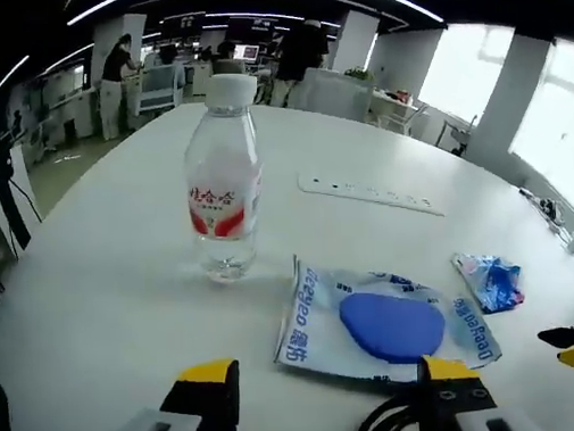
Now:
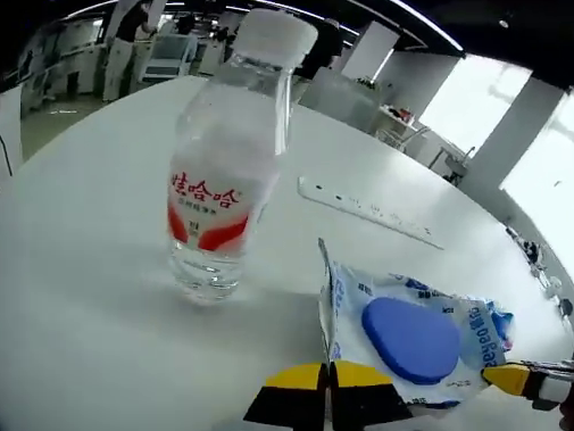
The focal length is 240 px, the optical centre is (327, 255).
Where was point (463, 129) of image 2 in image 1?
[461, 99]
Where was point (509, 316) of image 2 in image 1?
[516, 270]
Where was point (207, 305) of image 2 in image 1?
[230, 284]
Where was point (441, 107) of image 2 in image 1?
[436, 81]
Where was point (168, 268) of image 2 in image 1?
[195, 258]
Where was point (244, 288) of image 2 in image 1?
[259, 265]
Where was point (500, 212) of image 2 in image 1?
[513, 175]
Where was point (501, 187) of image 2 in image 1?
[510, 150]
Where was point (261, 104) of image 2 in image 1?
[236, 131]
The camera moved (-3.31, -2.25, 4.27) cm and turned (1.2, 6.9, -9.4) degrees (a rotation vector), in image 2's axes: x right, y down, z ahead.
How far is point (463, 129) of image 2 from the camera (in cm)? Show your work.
Same point in image 1: (461, 99)
Lens distortion: too large to triangulate
Depth ≈ 285.6 cm
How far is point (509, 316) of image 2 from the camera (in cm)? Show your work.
Same point in image 1: (516, 270)
Lens distortion: too large to triangulate
Depth ≈ 31.1 cm
